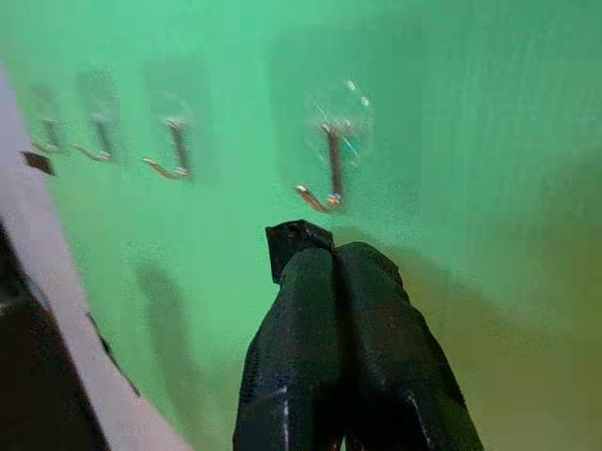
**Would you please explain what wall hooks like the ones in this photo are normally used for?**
They are normally used for hanging up light items, such as keys or small utensils.

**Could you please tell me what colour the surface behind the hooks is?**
Bright green.

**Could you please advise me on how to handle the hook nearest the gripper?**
Please avoid pulling it hard away from the surface, as its clear mounting pad could come loose.

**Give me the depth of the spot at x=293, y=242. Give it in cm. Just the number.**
10.8

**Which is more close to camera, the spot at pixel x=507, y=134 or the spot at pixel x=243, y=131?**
spot at pixel x=507, y=134

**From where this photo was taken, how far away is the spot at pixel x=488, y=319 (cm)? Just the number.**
9.4

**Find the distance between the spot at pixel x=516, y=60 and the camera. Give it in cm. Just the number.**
7.2

